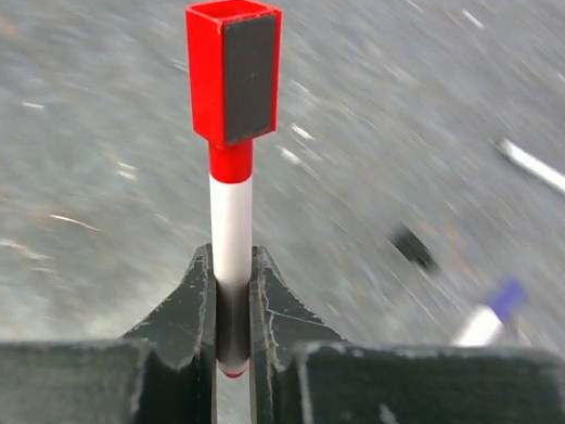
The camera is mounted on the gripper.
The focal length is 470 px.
Which one is farther, camera-wise: the spot at (418, 71) or the spot at (350, 297)?
The spot at (418, 71).

Could you check which is nearer to the camera, the spot at (174, 168) or the spot at (232, 11)?
The spot at (232, 11).

I'd like the distance from the camera to the spot at (161, 331). A rough figure will do. Say it as you would aloud.
Eight centimetres.

does the spot at (299, 311) exceed 20 centimetres in distance from the camera
No.

I want to know how far the spot at (140, 59) is from the camera. A rough figure will do. Say it as you would aloud.
Forty centimetres.

